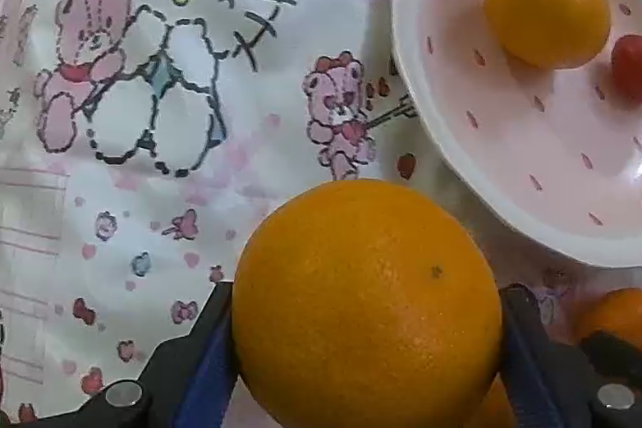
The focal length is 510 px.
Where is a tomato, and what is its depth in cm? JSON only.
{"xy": [641, 72], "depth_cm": 23.2}
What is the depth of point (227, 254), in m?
0.174
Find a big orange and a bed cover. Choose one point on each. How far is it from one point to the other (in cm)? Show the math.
Big orange: at (367, 310), depth ~ 9.0 cm
Bed cover: at (153, 50), depth ~ 17.7 cm
Offset in the image plane ~ 10.8 cm
Depth offset = 17.7 - 9.0 = 8.7 cm
Straight-line distance = sqrt(offset in the image plane**2 + depth offset**2) = sqrt(10.8**2 + 8.7**2) = 13.9 cm
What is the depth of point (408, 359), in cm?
8.8
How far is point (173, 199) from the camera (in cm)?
17.0
